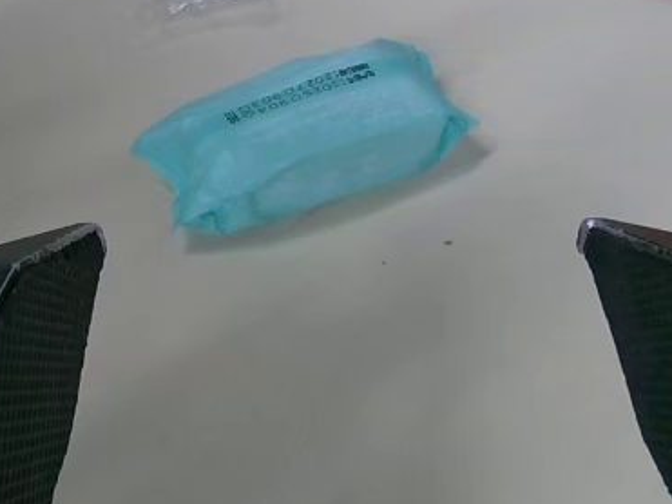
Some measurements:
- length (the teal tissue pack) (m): 0.083
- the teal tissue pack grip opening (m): 0.041
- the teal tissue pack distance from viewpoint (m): 0.200
